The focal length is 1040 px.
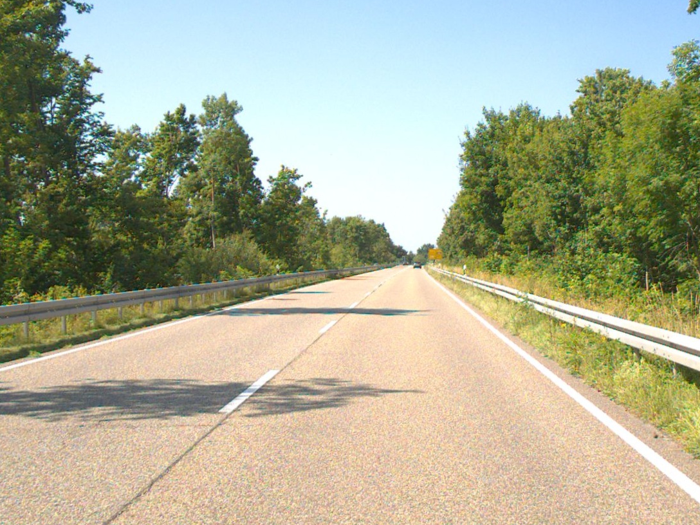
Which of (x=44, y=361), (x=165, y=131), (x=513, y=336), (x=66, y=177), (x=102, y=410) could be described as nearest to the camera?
(x=102, y=410)

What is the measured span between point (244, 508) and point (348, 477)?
3.33 feet

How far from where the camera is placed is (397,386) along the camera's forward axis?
12707mm

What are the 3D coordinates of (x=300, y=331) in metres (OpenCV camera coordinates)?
(-1.06, 1.43, 22.79)

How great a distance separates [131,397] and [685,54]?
52.5 feet

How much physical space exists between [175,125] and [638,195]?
40768 mm

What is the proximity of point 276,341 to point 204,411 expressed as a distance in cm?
919

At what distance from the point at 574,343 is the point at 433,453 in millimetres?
7640

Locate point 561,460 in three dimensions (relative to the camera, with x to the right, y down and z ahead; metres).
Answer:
(1.63, 1.45, 7.92)

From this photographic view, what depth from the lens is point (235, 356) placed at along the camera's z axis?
16.7 meters

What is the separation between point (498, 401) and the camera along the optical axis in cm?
1136

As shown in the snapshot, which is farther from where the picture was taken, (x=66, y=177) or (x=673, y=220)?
(x=66, y=177)

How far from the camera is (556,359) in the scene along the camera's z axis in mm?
16079

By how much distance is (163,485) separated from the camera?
7.21 metres

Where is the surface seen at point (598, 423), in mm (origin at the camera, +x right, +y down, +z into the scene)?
(2359, 1463, 9724)

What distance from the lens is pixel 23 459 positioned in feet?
27.1

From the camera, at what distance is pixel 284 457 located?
8.18 m

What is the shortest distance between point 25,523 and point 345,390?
20.9 feet

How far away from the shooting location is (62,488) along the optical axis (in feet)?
23.7

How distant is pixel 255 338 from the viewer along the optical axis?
2074cm

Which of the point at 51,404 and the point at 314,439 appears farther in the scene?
the point at 51,404

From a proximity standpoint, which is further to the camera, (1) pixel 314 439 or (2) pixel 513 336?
(2) pixel 513 336

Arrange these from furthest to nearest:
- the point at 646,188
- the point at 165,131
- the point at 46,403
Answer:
1. the point at 165,131
2. the point at 646,188
3. the point at 46,403
